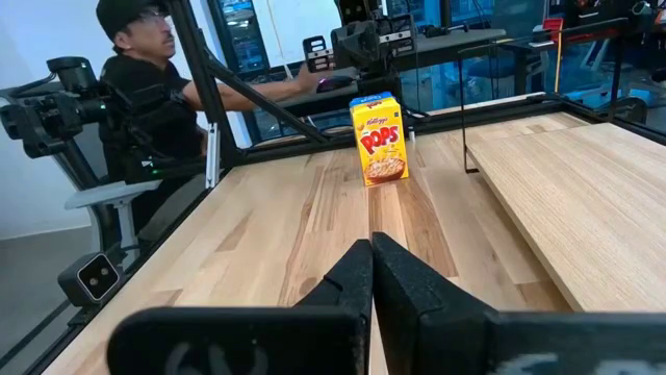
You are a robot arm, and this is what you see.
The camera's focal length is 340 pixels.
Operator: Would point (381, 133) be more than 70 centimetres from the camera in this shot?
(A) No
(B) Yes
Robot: A
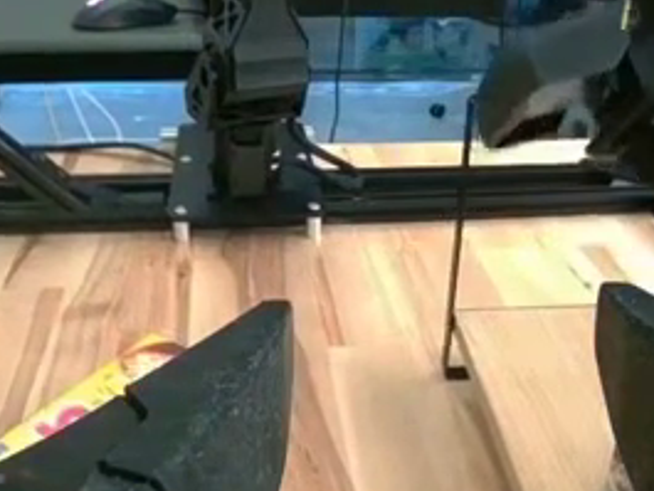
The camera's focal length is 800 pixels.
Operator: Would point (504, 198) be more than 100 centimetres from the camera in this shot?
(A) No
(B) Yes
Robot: A
